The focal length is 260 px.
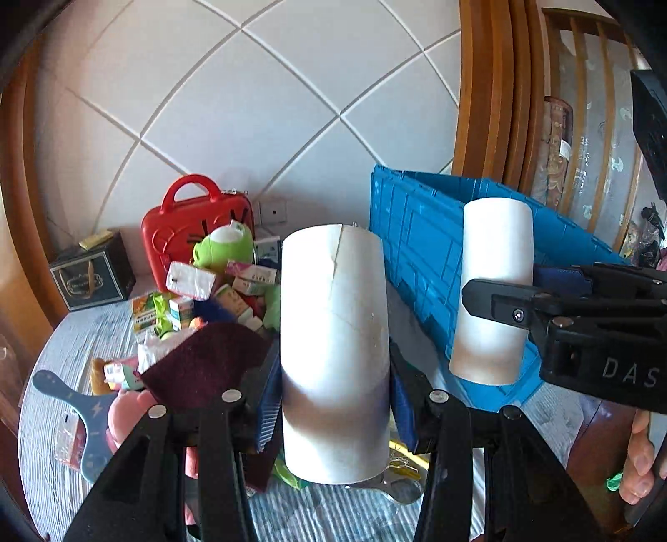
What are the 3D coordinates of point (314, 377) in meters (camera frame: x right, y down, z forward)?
(-0.007, 0.038, 0.095)

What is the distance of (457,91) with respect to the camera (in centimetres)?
65.5

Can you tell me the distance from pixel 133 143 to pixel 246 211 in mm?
446

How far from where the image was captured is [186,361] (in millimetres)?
271

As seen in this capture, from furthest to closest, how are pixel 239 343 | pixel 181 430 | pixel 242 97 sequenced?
pixel 242 97 > pixel 239 343 > pixel 181 430

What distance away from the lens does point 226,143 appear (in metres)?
0.61

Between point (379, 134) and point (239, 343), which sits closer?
point (239, 343)

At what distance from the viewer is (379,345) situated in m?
0.10

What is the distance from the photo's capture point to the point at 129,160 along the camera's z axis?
0.52 meters

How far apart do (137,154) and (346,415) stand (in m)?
0.84

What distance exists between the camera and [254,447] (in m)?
0.07

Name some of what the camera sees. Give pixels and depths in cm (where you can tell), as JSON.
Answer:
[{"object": "white tube", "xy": [334, 355], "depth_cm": 9.6}, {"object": "counter", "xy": [54, 346]}, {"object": "blue crate", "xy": [421, 259], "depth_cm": 47.5}, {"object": "maroon cloth", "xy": [200, 367], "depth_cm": 27.5}]

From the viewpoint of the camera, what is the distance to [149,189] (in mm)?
589

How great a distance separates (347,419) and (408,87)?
2.957 feet

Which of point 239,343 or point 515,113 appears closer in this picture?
point 239,343

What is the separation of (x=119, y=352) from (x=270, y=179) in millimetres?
630

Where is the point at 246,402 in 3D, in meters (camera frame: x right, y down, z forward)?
(-0.029, 0.042, 0.077)

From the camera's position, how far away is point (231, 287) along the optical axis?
0.47 m
